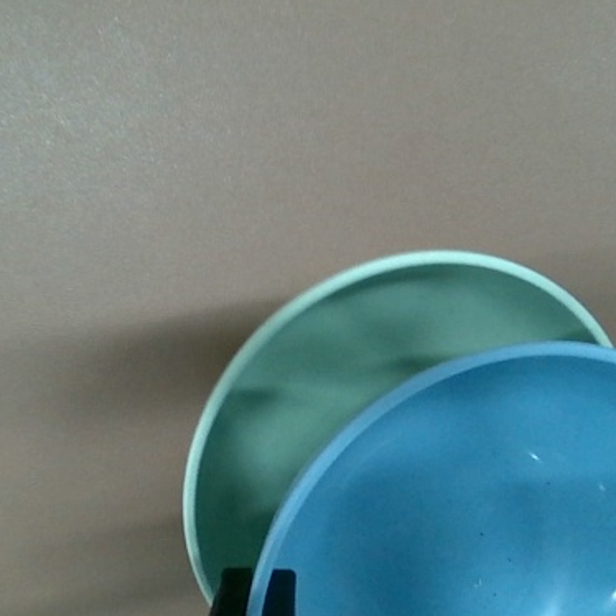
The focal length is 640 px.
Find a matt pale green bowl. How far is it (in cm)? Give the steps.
Pixel: (392, 318)
Opposite edges: (184, 493), (531, 271)
Size in the image = sqrt((531 - 184)**2 + (493 - 271)**2) = 412 px
True size ~ 13.1 cm
Depth = focal length * true size / size in the image = 640 * 13.1 / 412 = 20.3 cm
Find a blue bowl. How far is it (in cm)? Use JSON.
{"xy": [546, 521], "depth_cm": 17.7}
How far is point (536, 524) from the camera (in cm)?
17.8
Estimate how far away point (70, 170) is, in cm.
19.8
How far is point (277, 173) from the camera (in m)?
0.209
